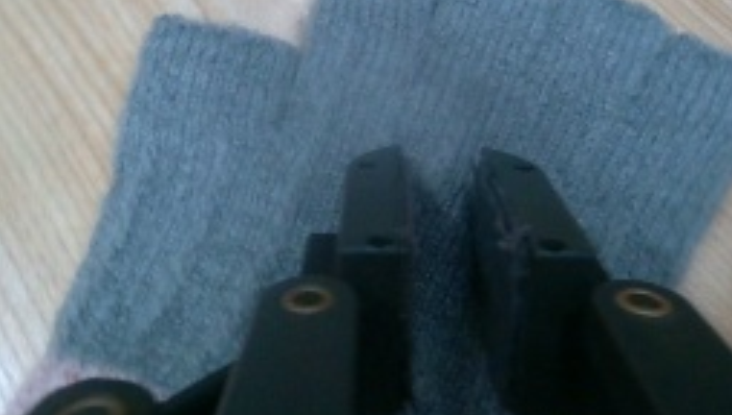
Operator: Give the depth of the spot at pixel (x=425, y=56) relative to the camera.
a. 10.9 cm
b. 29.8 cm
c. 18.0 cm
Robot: a
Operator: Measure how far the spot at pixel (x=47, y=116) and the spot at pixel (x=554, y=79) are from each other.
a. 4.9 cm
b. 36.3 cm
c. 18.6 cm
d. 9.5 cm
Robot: d
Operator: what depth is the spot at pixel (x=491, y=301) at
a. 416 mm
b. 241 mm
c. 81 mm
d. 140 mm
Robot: c
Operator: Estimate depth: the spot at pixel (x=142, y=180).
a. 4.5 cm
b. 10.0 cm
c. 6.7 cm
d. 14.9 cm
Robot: b
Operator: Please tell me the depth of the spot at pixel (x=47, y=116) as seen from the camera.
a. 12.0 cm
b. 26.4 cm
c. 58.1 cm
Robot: a
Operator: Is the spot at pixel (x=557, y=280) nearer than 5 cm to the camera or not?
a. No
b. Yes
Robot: a
